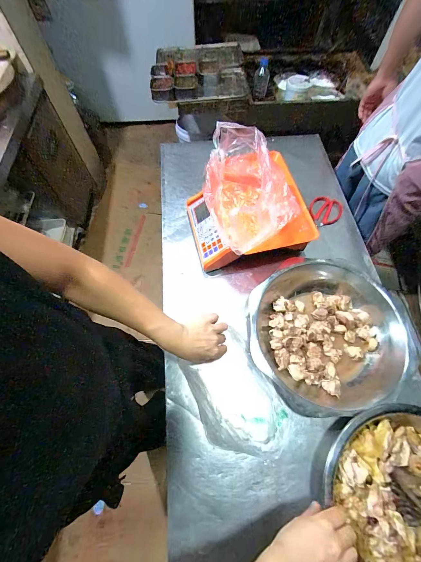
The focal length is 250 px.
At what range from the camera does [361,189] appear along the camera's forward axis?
3.062 feet

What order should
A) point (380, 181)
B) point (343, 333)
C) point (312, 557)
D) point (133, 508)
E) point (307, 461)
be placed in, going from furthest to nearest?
point (133, 508) > point (380, 181) > point (343, 333) > point (307, 461) > point (312, 557)

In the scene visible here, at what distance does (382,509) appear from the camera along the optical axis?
42.7 centimetres

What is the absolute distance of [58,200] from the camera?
154.1 cm

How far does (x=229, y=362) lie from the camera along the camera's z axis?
0.602 meters

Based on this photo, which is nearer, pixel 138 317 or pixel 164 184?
pixel 138 317

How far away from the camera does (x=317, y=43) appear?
1.200 metres

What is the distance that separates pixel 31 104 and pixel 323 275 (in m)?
1.474

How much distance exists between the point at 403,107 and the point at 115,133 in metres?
1.880

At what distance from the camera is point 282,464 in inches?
20.40

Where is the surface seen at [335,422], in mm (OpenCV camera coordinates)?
(266, 301, 536)

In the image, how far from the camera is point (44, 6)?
1555mm

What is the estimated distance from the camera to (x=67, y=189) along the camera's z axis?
1542 mm

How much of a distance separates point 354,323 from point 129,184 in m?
1.806

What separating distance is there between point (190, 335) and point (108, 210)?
1.701 meters

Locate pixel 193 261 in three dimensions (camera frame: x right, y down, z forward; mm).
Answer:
(-49, -55, 719)

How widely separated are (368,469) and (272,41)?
1787 millimetres

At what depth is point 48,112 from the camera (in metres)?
1.253

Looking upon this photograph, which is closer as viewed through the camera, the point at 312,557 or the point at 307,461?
the point at 312,557

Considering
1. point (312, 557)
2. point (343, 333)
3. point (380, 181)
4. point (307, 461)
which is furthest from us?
point (380, 181)

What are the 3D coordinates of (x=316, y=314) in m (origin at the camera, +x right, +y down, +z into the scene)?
(0.269, 0.085, 0.635)

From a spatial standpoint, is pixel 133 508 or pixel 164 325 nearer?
pixel 164 325

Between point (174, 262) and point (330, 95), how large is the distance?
128.8cm
